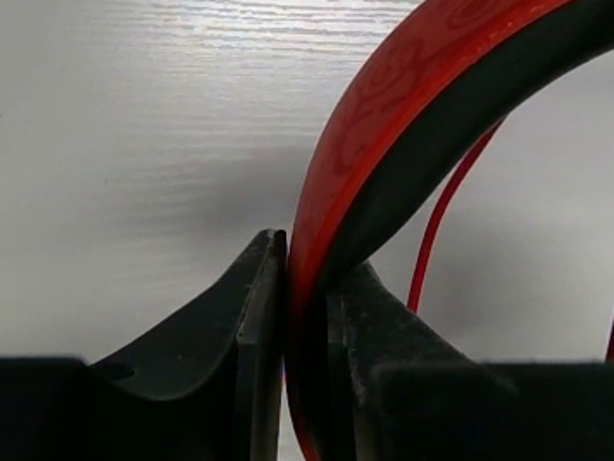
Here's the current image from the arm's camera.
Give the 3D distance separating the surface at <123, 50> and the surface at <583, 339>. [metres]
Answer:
distance from the surface at <123, 50> to the surface at <583, 339> is roughly 0.215 metres
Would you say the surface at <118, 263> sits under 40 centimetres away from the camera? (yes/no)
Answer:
Yes
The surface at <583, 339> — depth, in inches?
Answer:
In camera coordinates, the surface at <583, 339> has a depth of 11.2 inches.
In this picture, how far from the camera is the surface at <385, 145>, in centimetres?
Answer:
Relative to the camera, the surface at <385, 145> sits at a depth of 9.9 centimetres.
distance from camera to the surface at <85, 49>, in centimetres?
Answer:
Measured from the camera, the surface at <85, 49> is 21.7 centimetres away.
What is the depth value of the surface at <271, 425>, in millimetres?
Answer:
The surface at <271, 425> lies at roughly 121 millimetres from the camera.
